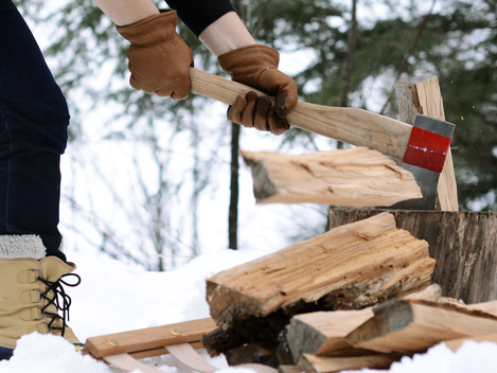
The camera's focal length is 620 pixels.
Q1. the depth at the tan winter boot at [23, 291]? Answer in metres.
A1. Approx. 1.228 m.

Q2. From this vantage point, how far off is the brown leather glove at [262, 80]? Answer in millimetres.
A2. Approx. 1481 mm.

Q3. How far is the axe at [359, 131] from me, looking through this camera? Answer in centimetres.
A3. Approx. 140.2 cm.

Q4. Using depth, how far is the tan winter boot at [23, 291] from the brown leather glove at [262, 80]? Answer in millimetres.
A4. Approx. 719 mm.

